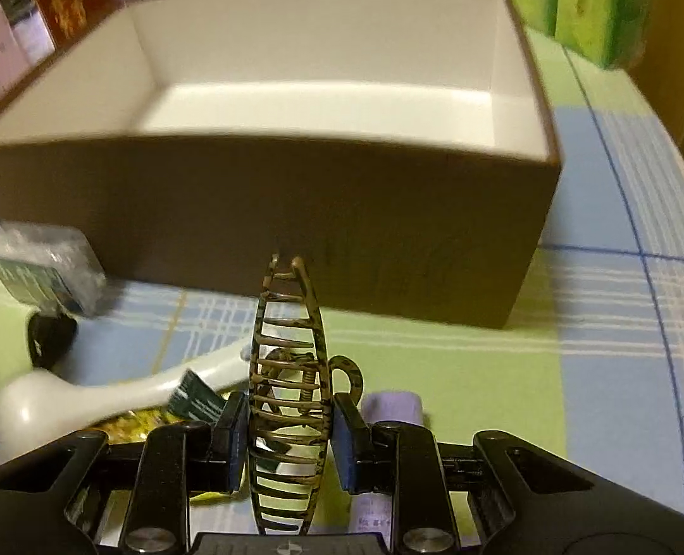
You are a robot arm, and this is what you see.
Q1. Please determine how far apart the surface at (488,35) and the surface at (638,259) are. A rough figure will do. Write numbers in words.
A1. Twenty-two centimetres

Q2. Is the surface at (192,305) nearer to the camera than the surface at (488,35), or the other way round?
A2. The surface at (192,305)

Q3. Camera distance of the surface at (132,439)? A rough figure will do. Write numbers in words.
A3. Twenty centimetres

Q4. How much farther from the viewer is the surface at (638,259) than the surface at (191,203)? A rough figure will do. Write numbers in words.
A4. Six centimetres

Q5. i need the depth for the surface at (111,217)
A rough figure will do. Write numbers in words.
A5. Twenty-four centimetres

